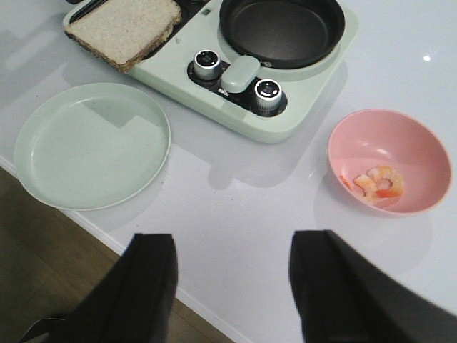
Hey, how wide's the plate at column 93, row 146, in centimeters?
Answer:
Looks like 18.3 cm.
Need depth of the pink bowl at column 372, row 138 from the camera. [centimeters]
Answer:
Approximately 43.6 cm.
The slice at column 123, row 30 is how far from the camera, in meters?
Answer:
Its depth is about 0.455 m.
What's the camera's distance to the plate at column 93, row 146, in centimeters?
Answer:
44.4 cm or so.
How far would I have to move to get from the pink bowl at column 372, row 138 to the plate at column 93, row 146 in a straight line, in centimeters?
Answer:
Close to 34.8 cm.
